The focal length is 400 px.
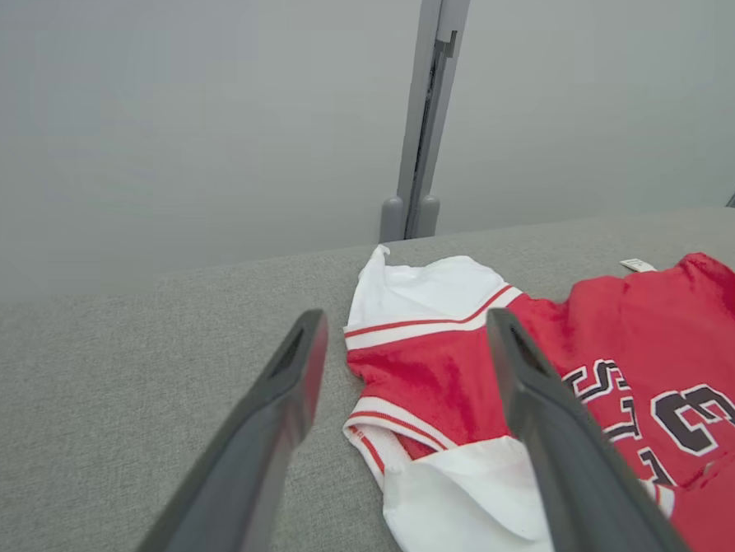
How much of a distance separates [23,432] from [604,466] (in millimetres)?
292

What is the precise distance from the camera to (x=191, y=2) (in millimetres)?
467

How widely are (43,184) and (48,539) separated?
1.597ft

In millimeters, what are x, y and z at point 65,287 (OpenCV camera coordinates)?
(-439, 18, 632)

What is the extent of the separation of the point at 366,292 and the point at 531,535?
17.9 cm

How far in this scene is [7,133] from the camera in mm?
493

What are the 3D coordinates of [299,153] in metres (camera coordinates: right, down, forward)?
(-0.097, -0.177, 0.608)

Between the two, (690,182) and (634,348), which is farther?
(690,182)

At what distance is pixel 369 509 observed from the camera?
0.653 feet

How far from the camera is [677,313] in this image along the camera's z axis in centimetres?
30.7

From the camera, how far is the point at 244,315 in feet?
1.014

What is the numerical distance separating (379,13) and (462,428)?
51.8cm

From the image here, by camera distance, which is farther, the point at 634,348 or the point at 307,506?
the point at 634,348

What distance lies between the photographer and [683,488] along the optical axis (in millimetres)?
202

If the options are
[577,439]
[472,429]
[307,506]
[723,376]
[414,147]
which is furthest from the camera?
[414,147]

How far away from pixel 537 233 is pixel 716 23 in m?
0.613

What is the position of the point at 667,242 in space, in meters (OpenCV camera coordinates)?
(0.369, -0.042, 0.455)

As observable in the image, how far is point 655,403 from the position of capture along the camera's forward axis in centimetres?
24.4

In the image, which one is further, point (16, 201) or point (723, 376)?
point (16, 201)

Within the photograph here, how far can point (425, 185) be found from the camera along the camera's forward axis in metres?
0.706

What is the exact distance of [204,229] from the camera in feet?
2.099

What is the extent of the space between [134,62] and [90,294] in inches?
11.99

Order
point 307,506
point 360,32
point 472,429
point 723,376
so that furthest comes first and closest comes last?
1. point 360,32
2. point 723,376
3. point 472,429
4. point 307,506
